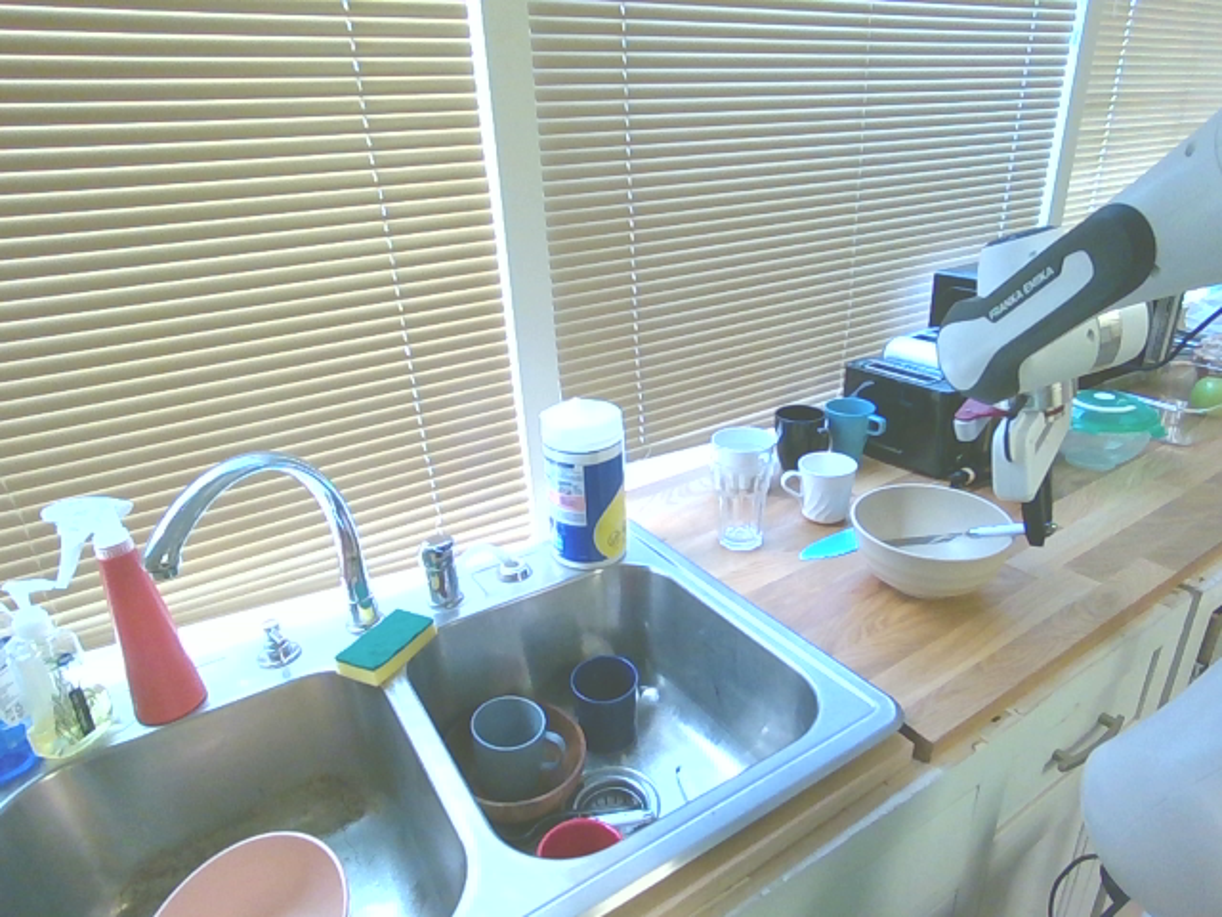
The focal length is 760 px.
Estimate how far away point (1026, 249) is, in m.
0.72
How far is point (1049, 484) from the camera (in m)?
0.85
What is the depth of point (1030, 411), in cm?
77.7
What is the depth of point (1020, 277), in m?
0.59
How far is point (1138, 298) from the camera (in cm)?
52.3
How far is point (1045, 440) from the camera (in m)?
0.80
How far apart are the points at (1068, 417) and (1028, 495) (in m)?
0.18
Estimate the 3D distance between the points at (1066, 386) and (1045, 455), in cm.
7.7
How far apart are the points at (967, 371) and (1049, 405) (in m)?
0.16
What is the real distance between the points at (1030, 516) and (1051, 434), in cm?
9.7
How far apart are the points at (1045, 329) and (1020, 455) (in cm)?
20.7
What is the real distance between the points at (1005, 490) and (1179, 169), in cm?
36.5
